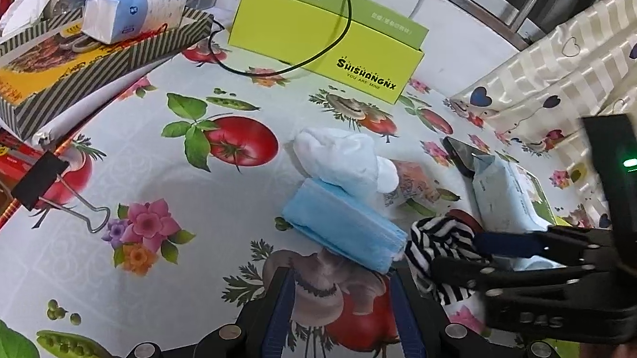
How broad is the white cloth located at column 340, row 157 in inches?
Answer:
About 1.7 in.
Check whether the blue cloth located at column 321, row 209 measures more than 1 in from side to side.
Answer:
Yep.
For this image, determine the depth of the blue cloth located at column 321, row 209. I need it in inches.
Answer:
About 7.5 in.
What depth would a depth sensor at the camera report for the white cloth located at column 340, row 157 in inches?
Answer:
About 7.9 in.
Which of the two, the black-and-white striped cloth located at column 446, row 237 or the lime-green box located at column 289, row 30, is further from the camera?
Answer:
The lime-green box.
